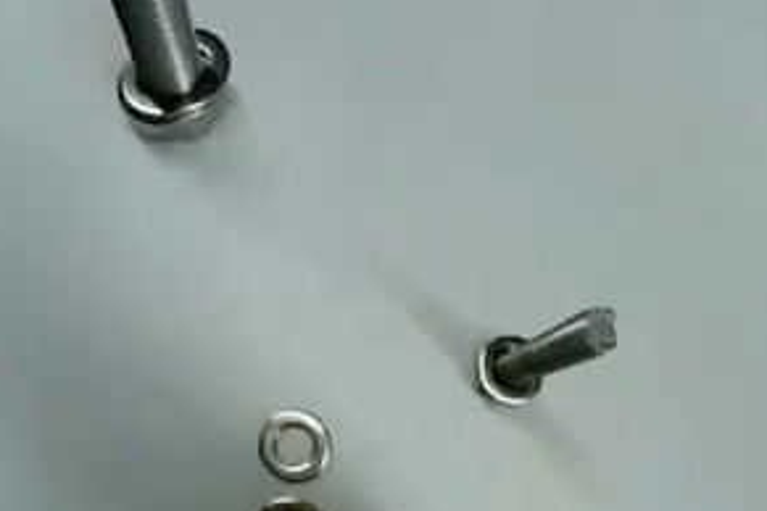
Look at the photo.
the small washer located at column 296, row 420 breadth - 1.9 centimeters
the small washer located at column 296, row 420 distance from lens - 14.9 centimeters
